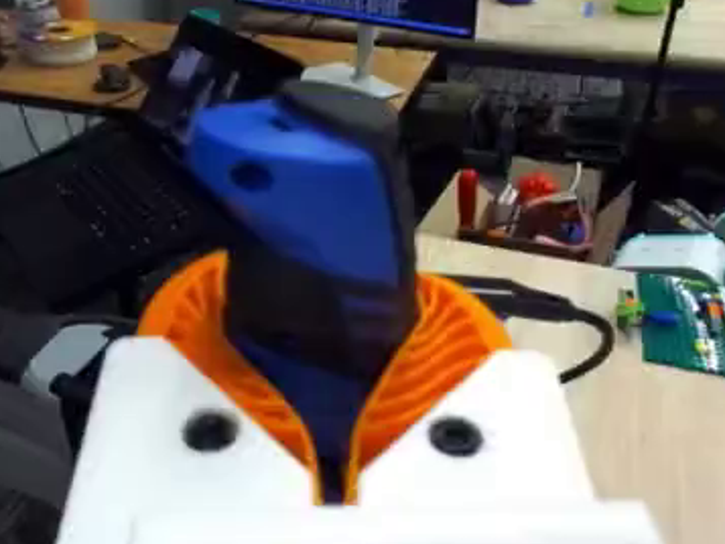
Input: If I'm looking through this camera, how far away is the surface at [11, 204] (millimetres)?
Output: Around 991 mm.
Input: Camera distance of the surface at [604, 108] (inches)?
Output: It's 122.2 in away.
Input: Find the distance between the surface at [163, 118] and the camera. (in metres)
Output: Around 1.086 m.
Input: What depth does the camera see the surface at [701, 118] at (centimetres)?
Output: That's 259.5 cm.
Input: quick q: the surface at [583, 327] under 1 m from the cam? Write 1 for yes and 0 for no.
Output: 1
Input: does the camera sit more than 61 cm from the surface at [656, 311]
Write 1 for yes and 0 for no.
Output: 1
